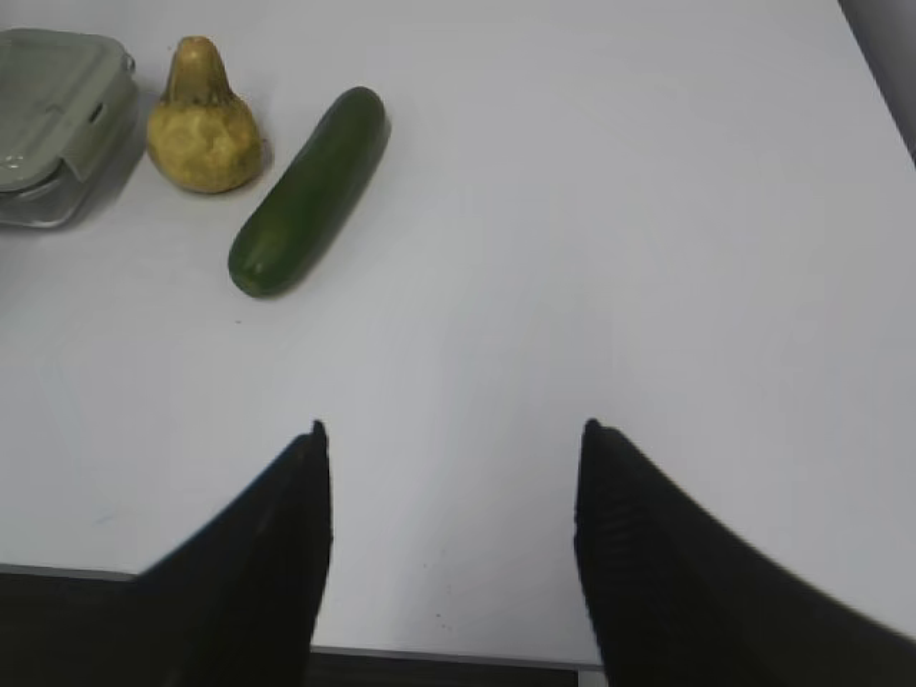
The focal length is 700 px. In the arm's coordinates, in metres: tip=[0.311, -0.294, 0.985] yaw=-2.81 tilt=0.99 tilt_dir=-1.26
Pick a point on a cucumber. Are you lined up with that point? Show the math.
Cucumber: at (308, 191)
Spot straight below the gripper: (435, 646)
Error right in the picture ≈ -0.075 m
Error up in the picture ≈ 0.240 m
Picture right, in the arm's axes = (cos(yaw), sin(yaw)) = (cos(-2.81), sin(-2.81)) = (-0.946, -0.326)
Picture up, in the arm's axes = (-sin(yaw), cos(yaw)) = (0.326, -0.946)
Move = error right × picture right + error up × picture up = -0.075 × (-0.946, -0.326) + 0.240 × (0.326, -0.946) = (0.149, -0.203) m
New position = tip + move = (0.311, -0.294) + (0.149, -0.203) = (0.460, -0.497) m
Length of the move = √(0.149² + (-0.203)²) = 0.252 m
Lined up (within 0.02 m)? 0.252 ≥ 0.02, so no
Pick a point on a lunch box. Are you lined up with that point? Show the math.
Lunch box: at (55, 122)
Spot straight below the gripper: (435, 646)
Error right in the picture ≈ -0.220 m
Error up in the picture ≈ 0.276 m
Picture right, in the arm's axes = (cos(yaw), sin(yaw)) = (cos(-2.81), sin(-2.81)) = (-0.946, -0.326)
Picture up, in the arm's axes = (-sin(yaw), cos(yaw)) = (0.326, -0.946)
Move = error right × picture right + error up × picture up = -0.220 × (-0.946, -0.326) + 0.276 × (0.326, -0.946) = (0.298, -0.189) m
New position = tip + move = (0.311, -0.294) + (0.298, -0.189) = (0.609, -0.483) m
Length of the move = √(0.298² + (-0.189)²) = 0.353 m
Lined up (within 0.02 m)? 0.353 ≥ 0.02, so no
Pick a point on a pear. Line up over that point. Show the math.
Pear: at (203, 122)
Spot straight below the gripper: (435, 646)
Error right in the picture ≈ -0.137 m
Error up in the picture ≈ 0.279 m
Picture right, in the arm's axes = (cos(yaw), sin(yaw)) = (cos(-2.81), sin(-2.81)) = (-0.946, -0.326)
Picture up, in the arm's axes = (-sin(yaw), cos(yaw)) = (0.326, -0.946)
Move = error right × picture right + error up × picture up = -0.137 × (-0.946, -0.326) + 0.279 × (0.326, -0.946) = (0.221, -0.219) m
New position = tip + move = (0.311, -0.294) + (0.221, -0.219) = (0.532, -0.513) m
Length of the move = √(0.221² + (-0.219)²) = 0.311 m
Lined up already (within 0.02 m)? 0.311 ≥ 0.02, so no
